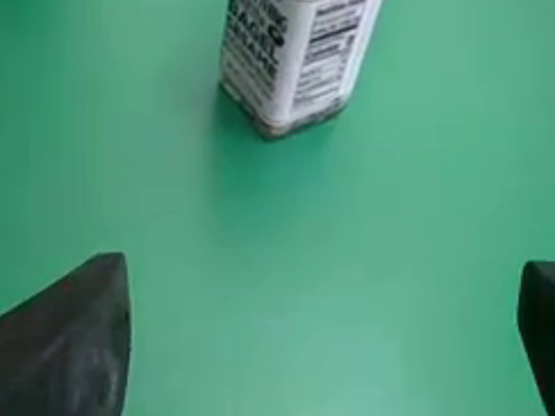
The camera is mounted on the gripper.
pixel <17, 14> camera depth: 31 centimetres.
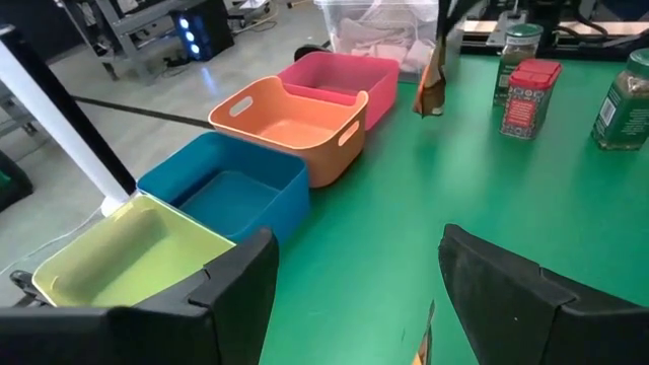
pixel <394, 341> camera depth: 29 centimetres.
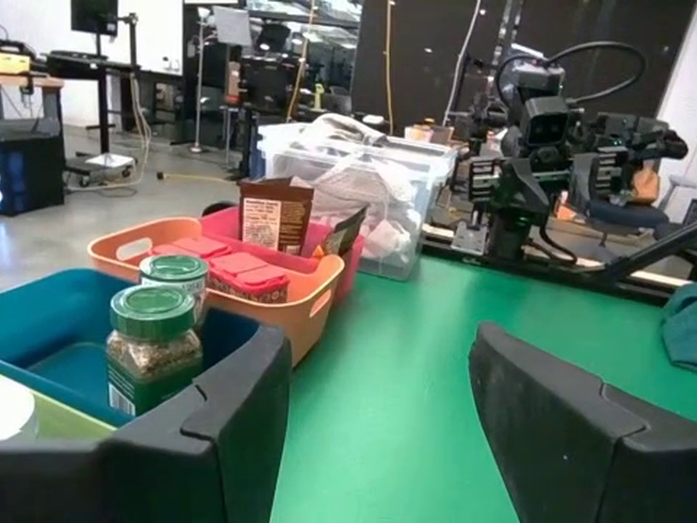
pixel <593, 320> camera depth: 64 centimetres.
